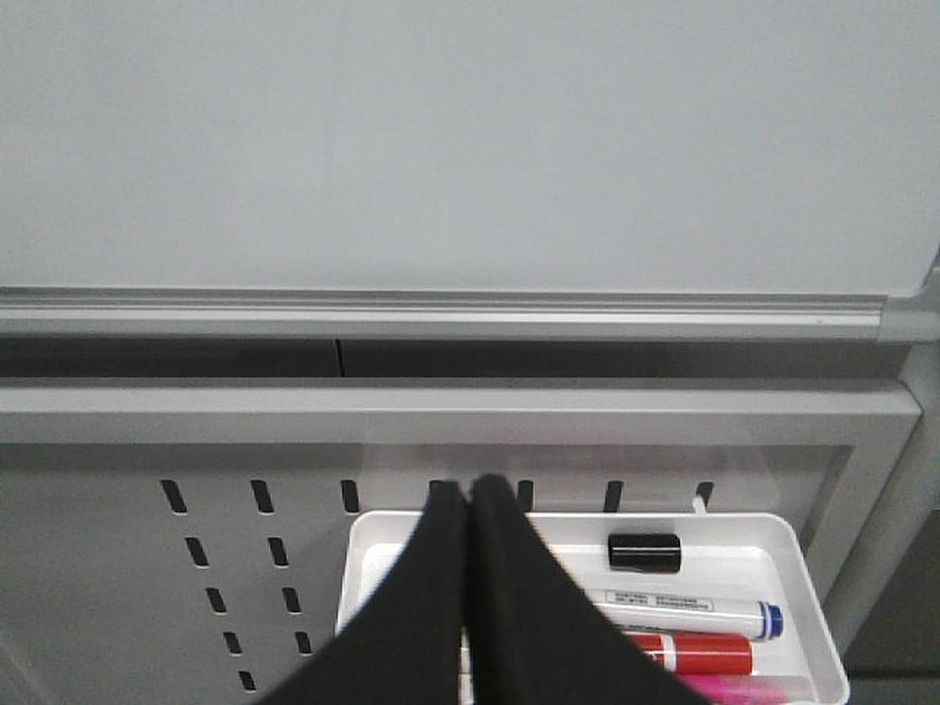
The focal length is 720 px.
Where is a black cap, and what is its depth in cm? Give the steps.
Position in the image: (645, 552)
Edge pixels: (608, 553), (680, 553)
Apparent size = 680 - 608 = 72 px
Real size ≈ 3.2 cm
Depth = focal length × real size / apparent size = 720 × 3.2 / 72 = 32.0 cm
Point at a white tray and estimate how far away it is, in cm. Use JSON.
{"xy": [801, 551], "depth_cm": 31.1}
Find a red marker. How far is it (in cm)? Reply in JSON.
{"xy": [698, 649], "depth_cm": 28.6}
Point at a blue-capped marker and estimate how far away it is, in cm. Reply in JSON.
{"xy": [691, 605], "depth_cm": 30.4}
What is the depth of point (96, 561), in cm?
35.6
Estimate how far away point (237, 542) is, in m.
0.348
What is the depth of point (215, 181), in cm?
22.4
